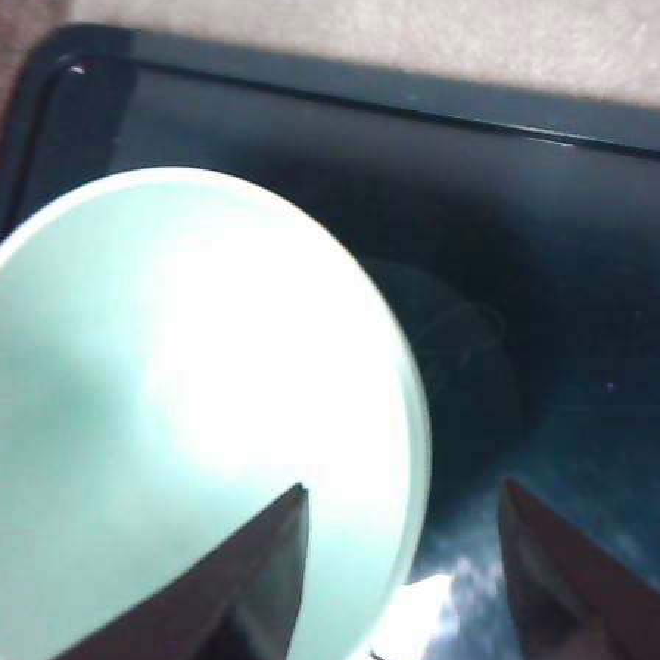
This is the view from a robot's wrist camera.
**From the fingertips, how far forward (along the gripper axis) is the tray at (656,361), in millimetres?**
approx. 44 millimetres

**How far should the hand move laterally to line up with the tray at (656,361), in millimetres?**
right 61 millimetres

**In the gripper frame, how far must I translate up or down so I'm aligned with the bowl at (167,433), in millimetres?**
down 23 millimetres

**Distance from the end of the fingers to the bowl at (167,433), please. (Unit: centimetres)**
approx. 10.0 centimetres

